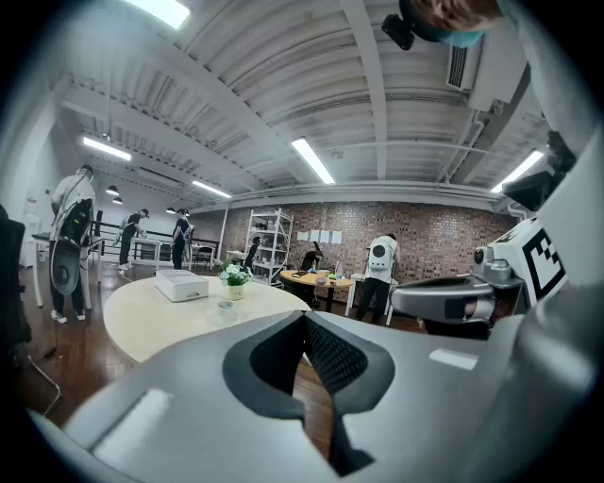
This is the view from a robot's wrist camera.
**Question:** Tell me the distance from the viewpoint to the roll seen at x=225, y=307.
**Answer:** Depth: 50.4 centimeters.

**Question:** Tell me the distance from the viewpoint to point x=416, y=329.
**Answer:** Depth: 168.1 centimeters.

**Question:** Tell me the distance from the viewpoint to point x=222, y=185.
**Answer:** Depth: 433.2 centimeters.

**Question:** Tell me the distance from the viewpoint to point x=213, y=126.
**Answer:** Depth: 188.6 centimeters.

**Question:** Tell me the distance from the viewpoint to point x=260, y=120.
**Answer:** Depth: 176.3 centimeters.

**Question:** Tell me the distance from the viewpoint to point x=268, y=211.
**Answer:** Depth: 416.8 centimeters.

